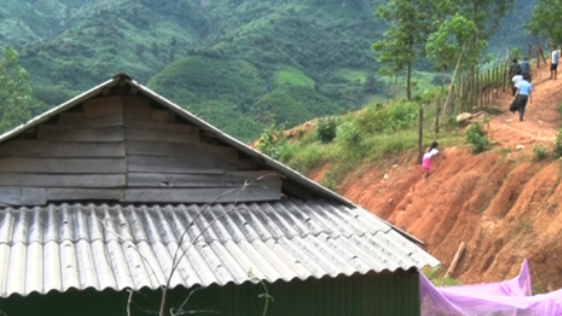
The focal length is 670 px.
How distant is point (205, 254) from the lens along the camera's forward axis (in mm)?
5969

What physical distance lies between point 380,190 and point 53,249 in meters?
12.6

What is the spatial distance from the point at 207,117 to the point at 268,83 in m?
13.1

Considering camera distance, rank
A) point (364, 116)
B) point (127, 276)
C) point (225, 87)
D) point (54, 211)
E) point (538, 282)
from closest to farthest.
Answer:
1. point (127, 276)
2. point (54, 211)
3. point (538, 282)
4. point (364, 116)
5. point (225, 87)

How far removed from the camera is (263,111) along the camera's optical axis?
179 ft

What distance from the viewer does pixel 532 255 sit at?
11187mm

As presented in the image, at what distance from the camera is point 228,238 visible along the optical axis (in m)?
6.33

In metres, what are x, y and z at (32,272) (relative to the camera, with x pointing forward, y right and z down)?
(5.47, -1.92, 0.89)

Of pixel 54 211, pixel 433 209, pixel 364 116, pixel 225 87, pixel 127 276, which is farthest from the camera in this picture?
pixel 225 87

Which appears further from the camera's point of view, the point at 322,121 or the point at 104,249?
the point at 322,121

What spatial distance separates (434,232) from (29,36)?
2899 inches

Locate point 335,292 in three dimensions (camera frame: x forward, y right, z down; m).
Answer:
(6.21, 0.50, 1.25)

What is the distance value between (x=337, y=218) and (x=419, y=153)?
10.8 metres

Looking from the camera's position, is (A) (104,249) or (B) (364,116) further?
(B) (364,116)

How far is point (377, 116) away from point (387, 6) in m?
4.86

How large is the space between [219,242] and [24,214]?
190cm

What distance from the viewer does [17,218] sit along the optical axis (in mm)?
6539

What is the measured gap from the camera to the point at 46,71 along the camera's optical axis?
61.2 meters

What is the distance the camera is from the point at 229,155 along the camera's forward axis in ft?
23.7

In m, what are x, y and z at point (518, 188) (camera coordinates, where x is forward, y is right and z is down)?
(13.29, 4.86, 0.63)

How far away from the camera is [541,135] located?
15.1m

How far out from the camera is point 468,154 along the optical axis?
613 inches
